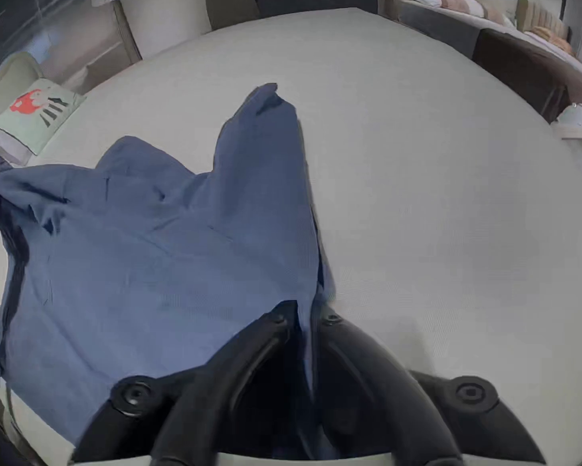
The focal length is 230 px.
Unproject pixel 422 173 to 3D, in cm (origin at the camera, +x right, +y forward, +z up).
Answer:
(10.7, 15.8, 4.6)

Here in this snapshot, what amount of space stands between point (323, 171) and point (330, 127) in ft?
0.203

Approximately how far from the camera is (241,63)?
0.354 m

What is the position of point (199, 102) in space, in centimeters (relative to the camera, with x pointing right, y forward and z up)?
(-14.3, 28.7, 19.2)

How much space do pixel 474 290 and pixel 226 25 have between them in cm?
192.6

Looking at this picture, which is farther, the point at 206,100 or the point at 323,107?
the point at 206,100

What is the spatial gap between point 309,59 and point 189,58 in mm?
430

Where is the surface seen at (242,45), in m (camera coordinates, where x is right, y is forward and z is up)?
(-0.138, 0.444, 0.479)

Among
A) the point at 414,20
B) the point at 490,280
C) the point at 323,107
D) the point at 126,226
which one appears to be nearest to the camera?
the point at 490,280

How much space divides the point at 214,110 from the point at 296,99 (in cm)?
11.1

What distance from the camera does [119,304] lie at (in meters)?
0.141

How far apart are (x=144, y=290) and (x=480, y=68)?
0.621 m

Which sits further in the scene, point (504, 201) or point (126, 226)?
point (126, 226)

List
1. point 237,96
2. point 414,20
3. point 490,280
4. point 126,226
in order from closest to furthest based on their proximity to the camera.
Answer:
point 490,280, point 126,226, point 237,96, point 414,20

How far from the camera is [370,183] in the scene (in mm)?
162

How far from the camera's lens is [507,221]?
124mm

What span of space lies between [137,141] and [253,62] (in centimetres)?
26.0

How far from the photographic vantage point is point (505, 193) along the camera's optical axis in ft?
0.441

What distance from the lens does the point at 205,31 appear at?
1.633 m

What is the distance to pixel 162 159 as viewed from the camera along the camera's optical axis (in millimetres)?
215

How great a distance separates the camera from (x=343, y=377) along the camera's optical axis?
6.7 cm

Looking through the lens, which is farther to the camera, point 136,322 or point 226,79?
point 226,79

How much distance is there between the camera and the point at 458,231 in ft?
0.427
